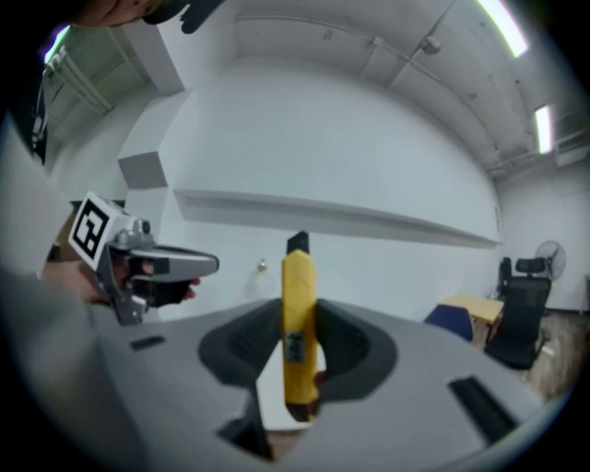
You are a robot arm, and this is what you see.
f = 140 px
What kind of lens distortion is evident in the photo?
Strong fisheye distortion with dark corners.

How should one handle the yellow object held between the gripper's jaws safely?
Keep any blade retracted while handling it.

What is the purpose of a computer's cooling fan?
It moves air to carry heat away from the internal components.

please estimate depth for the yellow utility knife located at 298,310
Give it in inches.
4.2 inches

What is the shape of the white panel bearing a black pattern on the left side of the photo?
The panel is flat and approximately square.

